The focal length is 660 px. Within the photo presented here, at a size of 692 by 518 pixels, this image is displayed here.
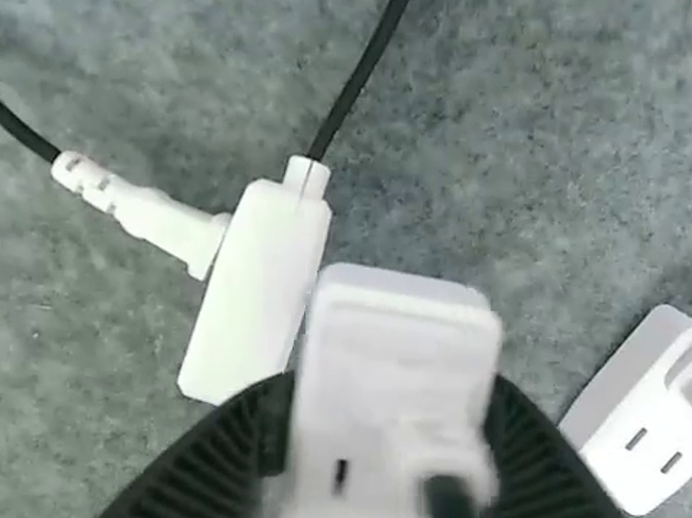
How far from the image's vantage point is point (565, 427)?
17.6 cm

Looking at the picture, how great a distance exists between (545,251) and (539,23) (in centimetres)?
5.4

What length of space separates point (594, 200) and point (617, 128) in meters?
0.018

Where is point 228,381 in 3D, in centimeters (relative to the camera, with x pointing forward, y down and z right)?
(14.1, 2.6, -2.5)

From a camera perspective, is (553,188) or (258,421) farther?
(553,188)

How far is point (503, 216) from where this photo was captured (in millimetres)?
164

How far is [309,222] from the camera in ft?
0.448

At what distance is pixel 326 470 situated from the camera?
0.110 m

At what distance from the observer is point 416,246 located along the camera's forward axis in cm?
16.6

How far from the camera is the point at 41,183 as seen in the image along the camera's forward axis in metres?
0.159

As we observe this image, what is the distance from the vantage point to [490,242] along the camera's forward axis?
166 mm

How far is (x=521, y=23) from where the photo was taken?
154 mm

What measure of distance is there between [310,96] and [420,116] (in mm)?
27

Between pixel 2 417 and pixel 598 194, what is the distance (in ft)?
0.532

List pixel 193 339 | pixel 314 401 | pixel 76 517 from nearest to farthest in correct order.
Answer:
pixel 314 401 → pixel 193 339 → pixel 76 517

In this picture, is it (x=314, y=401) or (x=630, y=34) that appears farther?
(x=630, y=34)

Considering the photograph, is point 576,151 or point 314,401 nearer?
point 314,401

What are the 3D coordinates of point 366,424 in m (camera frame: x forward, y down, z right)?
(0.108, 0.027, 0.003)

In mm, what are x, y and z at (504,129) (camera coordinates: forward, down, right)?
(159, -31, 38)

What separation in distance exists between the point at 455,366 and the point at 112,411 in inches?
4.14

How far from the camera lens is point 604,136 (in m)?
0.160

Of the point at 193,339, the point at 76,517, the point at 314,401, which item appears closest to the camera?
the point at 314,401

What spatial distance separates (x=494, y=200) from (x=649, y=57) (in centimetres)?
4.9
